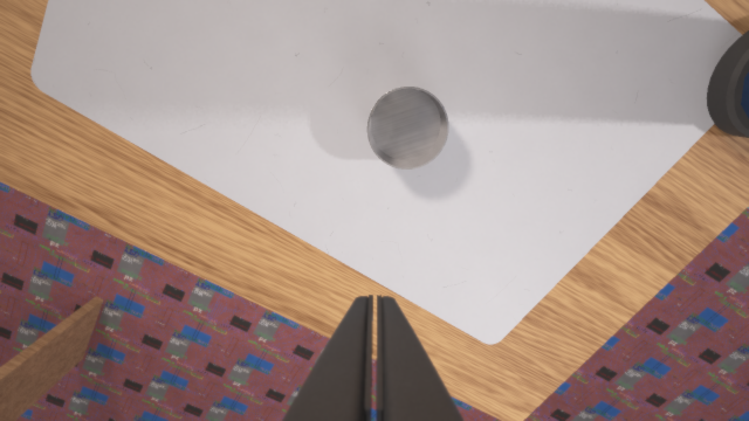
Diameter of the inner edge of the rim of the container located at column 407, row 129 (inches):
2.3 in
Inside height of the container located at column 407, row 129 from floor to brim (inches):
1.1 in
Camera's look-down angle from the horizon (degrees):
69 degrees
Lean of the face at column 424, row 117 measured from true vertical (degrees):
90 degrees
